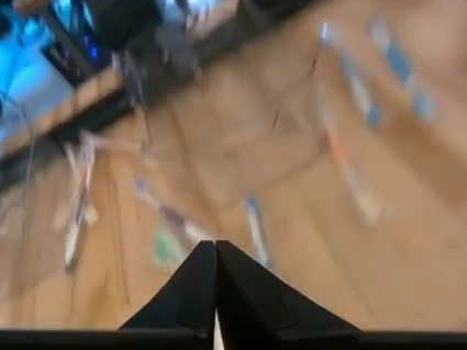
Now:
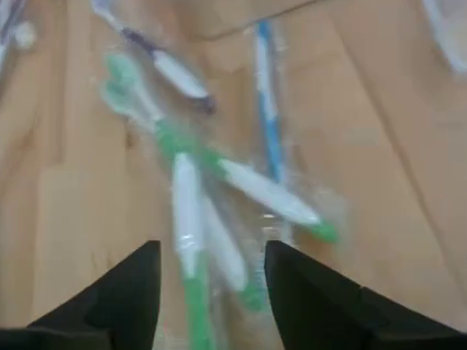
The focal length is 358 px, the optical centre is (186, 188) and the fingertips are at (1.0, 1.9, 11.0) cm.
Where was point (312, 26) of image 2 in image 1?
[282, 196]
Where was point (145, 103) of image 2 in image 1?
[180, 258]
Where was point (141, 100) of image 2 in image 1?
[177, 256]
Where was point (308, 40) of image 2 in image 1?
[280, 205]
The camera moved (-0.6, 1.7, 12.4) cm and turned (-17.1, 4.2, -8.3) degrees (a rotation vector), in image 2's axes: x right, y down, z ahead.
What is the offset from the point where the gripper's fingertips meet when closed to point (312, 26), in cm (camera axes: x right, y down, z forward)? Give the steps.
In image 1: (282, 196)
Lens distortion: small
Without the rotation = (282, 196) rotated by (17.1, -4.2, 8.3) degrees = (263, 100)
Parallax in y = 100 - 26 = 74 px
Pixels from centre = 100 - 188 = -88 px
Depth = (focal length * move down - pixels from centre * move ahead) / parallax = (358 * 1.7 - (-88) * 12.4) / 74 = (608.6 - (-1091.2)) / 74 = 1699.8 / 74 = 23.0 cm
Right of the camera = (x - centre x) * depth / focal length = (312 - 186) * 23.0 / 358 = 8.1 cm
Down from the camera = (y - centre y) * depth / focal length = (26 - 188) * 23.0 / 358 = -10.4 cm
From the fingertips = (right, down, depth) - fingertips = (8.1, -10.4, 23.0) - (1.0, 1.9, 11.0) = (7.1, -12.3, 12.0) cm
Would the fingertips close on that exact spot? no
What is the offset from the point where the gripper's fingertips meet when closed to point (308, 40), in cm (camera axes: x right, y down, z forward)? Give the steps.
In image 1: (280, 205)
Lens distortion: small
Without the rotation = (280, 205) rotated by (17.1, -4.2, 8.3) degrees = (259, 109)
Parallax in y = 109 - 40 = 69 px
Pixels from centre = 109 - 188 = -79 px
Depth = (focal length * move down - pixels from centre * move ahead) / parallax = (358 * 1.7 - (-79) * 12.4) / 69 = (608.6 - (-979.6)) / 69 = 1588.2 / 69 = 23.0 cm
Right of the camera ~ 7.9 cm
Down from the camera ~ -9.7 cm
From the fingertips = (right, down, depth) - fingertips = (7.9, -9.7, 23.0) - (1.0, 1.9, 11.0) = (6.9, -11.6, 12.0) cm
Would the fingertips close on that exact spot? no
